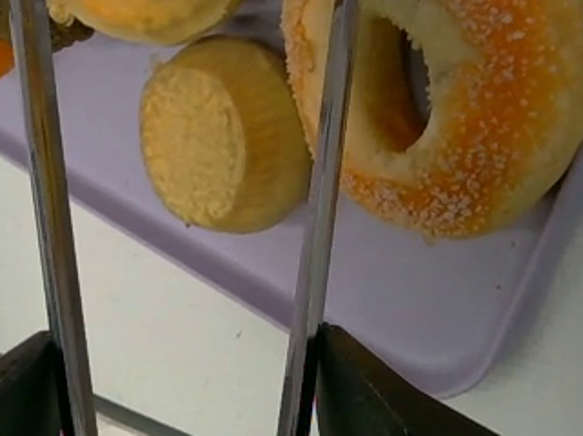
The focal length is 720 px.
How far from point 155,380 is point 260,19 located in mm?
194

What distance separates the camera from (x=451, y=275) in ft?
0.77

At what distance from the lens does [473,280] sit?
0.23m

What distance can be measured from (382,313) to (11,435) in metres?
0.17

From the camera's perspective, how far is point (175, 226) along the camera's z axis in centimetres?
30.3

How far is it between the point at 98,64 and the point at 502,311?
0.610 feet

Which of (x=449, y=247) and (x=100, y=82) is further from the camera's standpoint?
(x=100, y=82)

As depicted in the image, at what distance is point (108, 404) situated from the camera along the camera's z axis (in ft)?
1.28

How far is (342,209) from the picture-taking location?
0.824ft

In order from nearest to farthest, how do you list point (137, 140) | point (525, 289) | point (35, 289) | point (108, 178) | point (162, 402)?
1. point (525, 289)
2. point (137, 140)
3. point (108, 178)
4. point (162, 402)
5. point (35, 289)

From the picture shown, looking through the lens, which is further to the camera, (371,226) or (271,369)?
(271,369)

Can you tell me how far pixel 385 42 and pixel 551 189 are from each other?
6.2cm

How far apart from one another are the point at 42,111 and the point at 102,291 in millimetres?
236

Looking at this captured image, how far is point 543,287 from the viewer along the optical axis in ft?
0.72

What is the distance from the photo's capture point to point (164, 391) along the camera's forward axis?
35.2 centimetres

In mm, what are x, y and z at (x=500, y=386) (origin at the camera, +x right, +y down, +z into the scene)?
(68, 55, 241)

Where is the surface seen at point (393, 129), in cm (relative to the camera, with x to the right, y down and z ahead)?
(2.8, -2.4, 20.4)

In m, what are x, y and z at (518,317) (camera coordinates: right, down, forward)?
(0.070, 0.031, 0.229)

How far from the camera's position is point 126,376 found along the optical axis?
36.7 cm

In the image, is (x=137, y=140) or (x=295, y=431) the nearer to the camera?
(x=295, y=431)

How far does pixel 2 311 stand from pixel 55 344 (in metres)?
0.33

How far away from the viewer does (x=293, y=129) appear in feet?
0.74

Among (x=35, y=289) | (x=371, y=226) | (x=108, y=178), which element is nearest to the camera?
(x=371, y=226)
